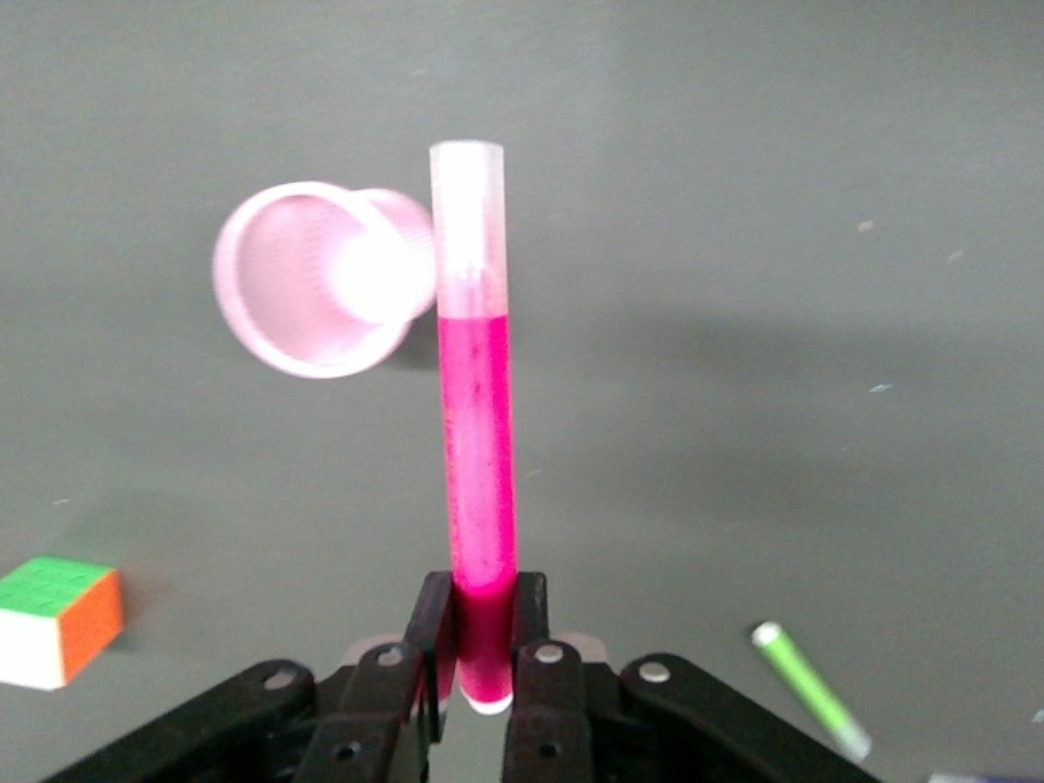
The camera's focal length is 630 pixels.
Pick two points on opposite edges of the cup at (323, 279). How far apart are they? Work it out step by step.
Real span ≈ 9.1 cm
Endpoints: (323, 183), (323, 379)
Span in pixels = 379 − 183 = 196 px
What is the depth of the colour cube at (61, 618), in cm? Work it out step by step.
Real span ≈ 8.8 cm
Endpoints: (61, 560), (61, 685)
Span in pixels = 685 − 560 = 125 px
Depth = focal length × real span / span in pixels = 630 × 8.8 / 125 = 44.4 cm
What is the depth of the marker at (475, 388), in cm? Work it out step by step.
Real span ≈ 13.1 cm
Endpoints: (466, 141), (487, 712)
Span in pixels = √((487 − 466)² + (712 − 141)²) = 571 px
Depth = focal length × real span / span in pixels = 630 × 13.1 / 571 = 14.5 cm
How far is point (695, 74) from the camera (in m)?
0.337
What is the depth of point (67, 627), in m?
0.434
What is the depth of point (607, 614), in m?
0.452
